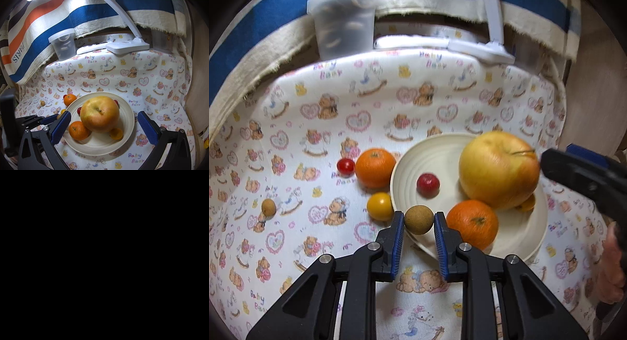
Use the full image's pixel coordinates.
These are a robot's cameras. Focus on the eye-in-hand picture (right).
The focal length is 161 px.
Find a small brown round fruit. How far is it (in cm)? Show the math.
Position in the image: (419, 220)
Opposite edges: (418, 204), (418, 235)
Size in the image = 235 - 204 = 31 px
Actual size ≈ 2.4 cm
Distance from the camera = focal length * actual size / size in the image = 161 * 2.4 / 31 = 12.5 cm
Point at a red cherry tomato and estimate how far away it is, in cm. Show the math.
Position in the image: (427, 184)
Opposite edges: (428, 172), (428, 198)
Size in the image = 198 - 172 = 26 px
Actual size ≈ 3.0 cm
Distance from the camera = focal length * actual size / size in the image = 161 * 3.0 / 26 = 18.6 cm
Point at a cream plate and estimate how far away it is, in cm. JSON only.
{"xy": [517, 235], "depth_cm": 14.6}
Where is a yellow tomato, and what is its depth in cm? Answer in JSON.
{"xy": [379, 205], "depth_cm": 14.9}
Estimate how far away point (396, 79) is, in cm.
17.4
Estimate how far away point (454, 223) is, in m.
0.127
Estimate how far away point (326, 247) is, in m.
0.136
